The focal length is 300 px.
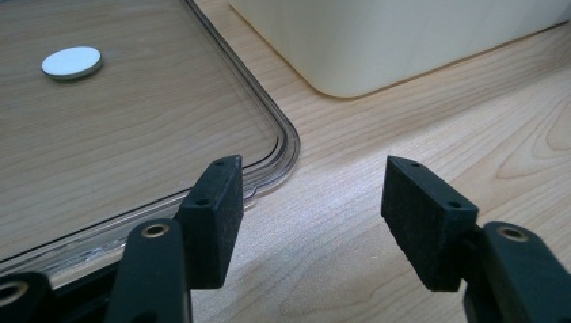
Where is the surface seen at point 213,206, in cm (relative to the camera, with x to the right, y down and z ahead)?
(-1.7, 1.1, 7.0)

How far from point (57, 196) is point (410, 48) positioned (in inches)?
7.95

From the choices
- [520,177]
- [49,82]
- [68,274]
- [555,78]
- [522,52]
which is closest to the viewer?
[68,274]

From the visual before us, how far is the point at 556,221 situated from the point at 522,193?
0.017 metres

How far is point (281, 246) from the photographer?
12.5 cm

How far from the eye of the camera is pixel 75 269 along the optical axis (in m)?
0.115

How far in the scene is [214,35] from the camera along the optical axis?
8.99 inches

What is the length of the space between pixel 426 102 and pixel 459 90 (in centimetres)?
3.0

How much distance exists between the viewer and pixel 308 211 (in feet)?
0.446

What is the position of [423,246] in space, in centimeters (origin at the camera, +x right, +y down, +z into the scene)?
(3.6, 2.2, 7.6)

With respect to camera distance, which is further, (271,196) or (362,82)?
(362,82)

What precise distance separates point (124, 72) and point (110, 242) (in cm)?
12.8

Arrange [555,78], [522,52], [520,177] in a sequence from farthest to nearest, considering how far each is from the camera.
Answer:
1. [522,52]
2. [555,78]
3. [520,177]

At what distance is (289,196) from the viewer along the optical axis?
0.141m

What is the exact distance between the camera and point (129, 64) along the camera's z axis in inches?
8.13

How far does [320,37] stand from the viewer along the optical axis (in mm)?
160

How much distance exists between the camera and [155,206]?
0.433 ft

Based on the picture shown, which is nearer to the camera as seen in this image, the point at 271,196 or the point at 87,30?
the point at 271,196

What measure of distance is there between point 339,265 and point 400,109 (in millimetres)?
111

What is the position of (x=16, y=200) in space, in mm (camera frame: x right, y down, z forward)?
(-124, 18, 134)

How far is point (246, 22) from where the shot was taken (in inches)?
9.89

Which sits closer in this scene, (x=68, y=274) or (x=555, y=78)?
(x=68, y=274)

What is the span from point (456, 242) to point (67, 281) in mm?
133
